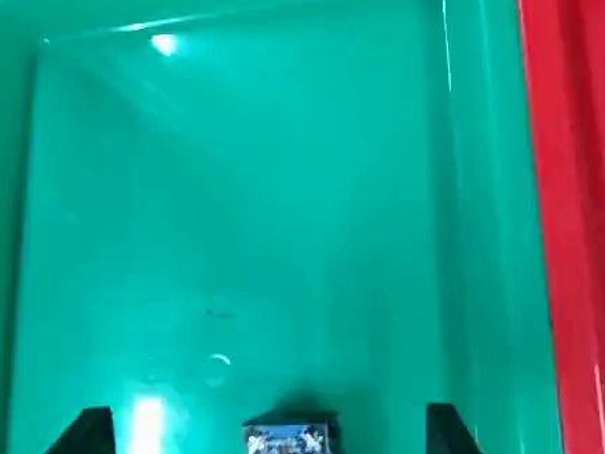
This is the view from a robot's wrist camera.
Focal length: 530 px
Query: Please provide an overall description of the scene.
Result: The view looks down into a glossy green tray or bin that is mostly empty, with bright reflections on its surface. A small dark box-like object with a blue and white printed face lies near the bottom edge, between two black gripper fingertips. A red surface is visible along the right side.
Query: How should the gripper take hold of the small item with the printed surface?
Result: Gently, by its opposite sides.
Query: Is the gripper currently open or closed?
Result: The gripper is open, with its two fingertips spread apart.
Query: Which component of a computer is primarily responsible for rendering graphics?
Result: The graphics processing unit.
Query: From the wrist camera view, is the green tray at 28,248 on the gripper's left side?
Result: yes
